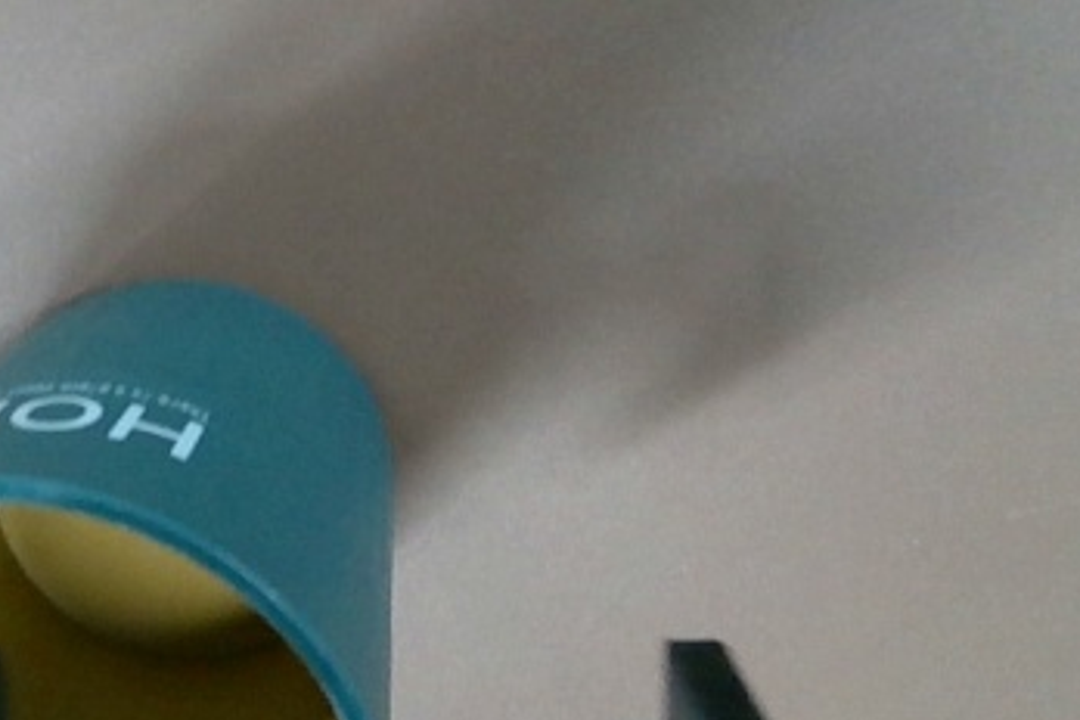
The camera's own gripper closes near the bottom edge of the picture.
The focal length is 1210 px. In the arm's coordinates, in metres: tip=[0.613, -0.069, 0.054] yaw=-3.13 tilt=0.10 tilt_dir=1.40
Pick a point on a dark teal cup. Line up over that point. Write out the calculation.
Dark teal cup: pixel (147, 510)
Where the gripper would land: (356, 521)
Error right in the image ≈ -0.017 m
Error up in the image ≈ 0.039 m
Image right, in the arm's axes = (cos(yaw), sin(yaw)) = (cos(-3.13), sin(-3.13)) = (-1.000, -0.012)
Image up, in the arm's axes = (-sin(yaw), cos(yaw)) = (0.012, -1.000)
Move = error right × image right + error up × image up = -0.017 × (-1.000, -0.012) + 0.039 × (0.012, -1.000) = (0.017, -0.039) m
New position = tip + move = (0.613, -0.069) + (0.017, -0.039) = (0.630, -0.108) m
Length of the move = √(0.017² + (-0.039)²) = 0.043 m
Lined up before the move (within 0.02 m)? 0.043 ≥ 0.02, so no
